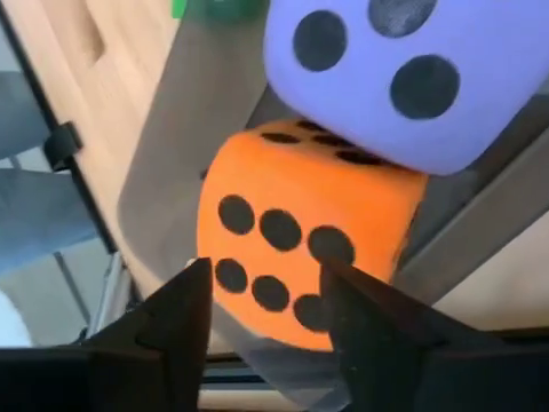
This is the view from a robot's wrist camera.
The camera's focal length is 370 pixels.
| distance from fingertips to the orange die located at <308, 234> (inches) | 1.1 |
